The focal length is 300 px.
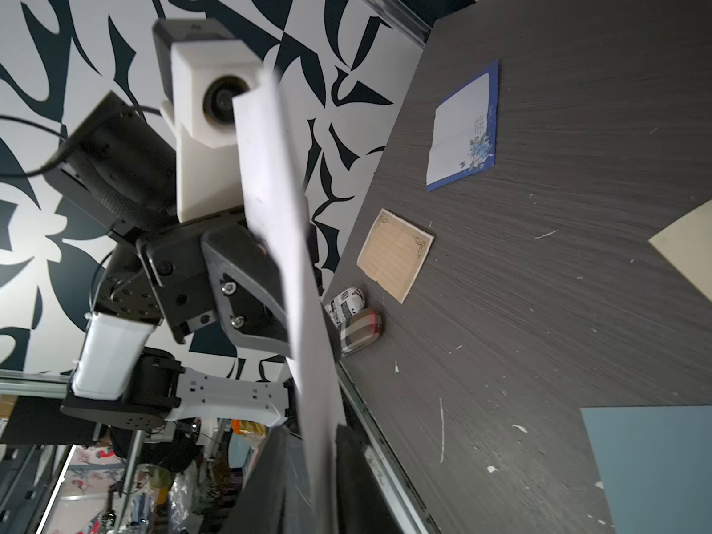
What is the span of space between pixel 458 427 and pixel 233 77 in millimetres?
454

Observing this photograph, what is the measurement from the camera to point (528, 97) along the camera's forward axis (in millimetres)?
455

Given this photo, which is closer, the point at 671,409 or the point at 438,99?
the point at 671,409

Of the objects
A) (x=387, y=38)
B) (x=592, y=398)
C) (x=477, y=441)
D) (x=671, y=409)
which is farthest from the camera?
(x=387, y=38)

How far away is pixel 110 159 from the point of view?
0.541 ft

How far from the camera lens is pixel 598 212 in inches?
14.05

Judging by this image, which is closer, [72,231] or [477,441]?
[477,441]

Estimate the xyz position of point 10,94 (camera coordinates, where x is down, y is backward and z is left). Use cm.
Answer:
(-27.8, -43.9, 59.2)

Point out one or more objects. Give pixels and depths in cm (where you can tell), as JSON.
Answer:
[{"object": "sheet", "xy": [271, 185]}, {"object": "blue-bordered card", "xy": [463, 130], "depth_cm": 53.2}]

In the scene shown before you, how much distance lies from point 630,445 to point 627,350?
0.250 feet

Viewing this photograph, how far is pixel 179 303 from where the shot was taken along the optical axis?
0.161m

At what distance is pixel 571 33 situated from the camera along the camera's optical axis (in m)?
0.428

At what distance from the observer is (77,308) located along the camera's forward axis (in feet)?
1.910

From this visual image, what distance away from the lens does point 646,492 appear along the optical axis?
0.923 ft

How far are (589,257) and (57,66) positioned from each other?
835 mm

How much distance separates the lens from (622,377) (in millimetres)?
312

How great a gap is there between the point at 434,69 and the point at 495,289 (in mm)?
452

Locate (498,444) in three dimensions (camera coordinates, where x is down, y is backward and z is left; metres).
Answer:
(0.198, -0.381, -0.166)
